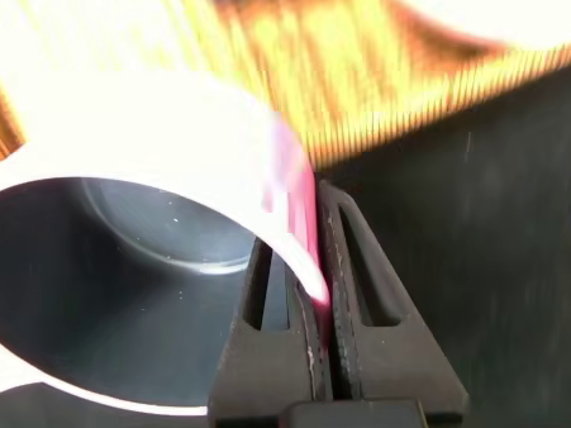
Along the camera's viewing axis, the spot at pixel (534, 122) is 0.239 metres out.
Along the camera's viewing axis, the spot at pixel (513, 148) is 0.243 metres out.
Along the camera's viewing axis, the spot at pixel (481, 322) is 0.262 metres out.
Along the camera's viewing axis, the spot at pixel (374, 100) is 0.239 metres out.
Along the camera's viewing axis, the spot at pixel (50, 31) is 0.254 metres out.
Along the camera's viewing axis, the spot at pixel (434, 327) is 0.267 metres out.
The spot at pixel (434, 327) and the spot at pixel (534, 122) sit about 0.138 metres from each other.
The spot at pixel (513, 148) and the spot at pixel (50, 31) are 0.294 metres apart.
